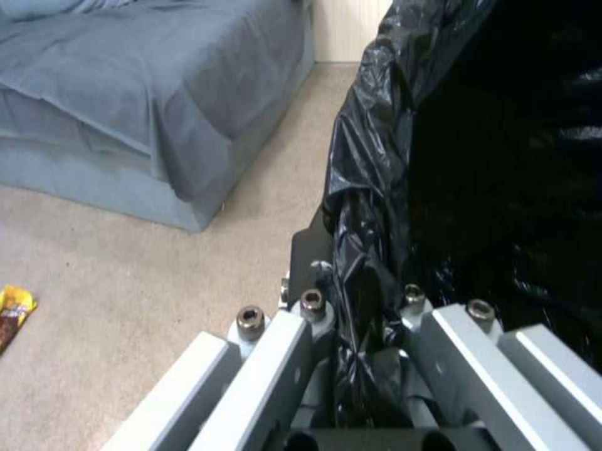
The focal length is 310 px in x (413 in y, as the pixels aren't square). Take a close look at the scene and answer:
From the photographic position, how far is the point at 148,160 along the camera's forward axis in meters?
0.636

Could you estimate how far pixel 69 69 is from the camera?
617 mm

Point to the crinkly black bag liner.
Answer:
(376, 207)

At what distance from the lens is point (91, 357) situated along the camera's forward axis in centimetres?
57.2

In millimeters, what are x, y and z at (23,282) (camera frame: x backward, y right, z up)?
(-733, -665, -95)

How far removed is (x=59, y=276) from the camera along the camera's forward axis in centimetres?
72.2

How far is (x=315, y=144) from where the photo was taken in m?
0.866

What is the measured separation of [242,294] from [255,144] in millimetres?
381

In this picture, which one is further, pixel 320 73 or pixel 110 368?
pixel 320 73

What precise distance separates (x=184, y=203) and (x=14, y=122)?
455 millimetres

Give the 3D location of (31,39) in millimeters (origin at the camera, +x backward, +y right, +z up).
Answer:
(-885, -781, 415)

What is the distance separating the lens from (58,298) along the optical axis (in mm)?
679

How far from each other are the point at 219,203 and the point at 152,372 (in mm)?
335

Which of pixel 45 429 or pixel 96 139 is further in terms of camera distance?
pixel 96 139

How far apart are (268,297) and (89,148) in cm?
45.2

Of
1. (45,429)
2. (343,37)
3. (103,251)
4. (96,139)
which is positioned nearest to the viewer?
(45,429)

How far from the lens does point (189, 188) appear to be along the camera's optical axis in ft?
2.003

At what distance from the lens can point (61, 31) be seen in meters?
0.884
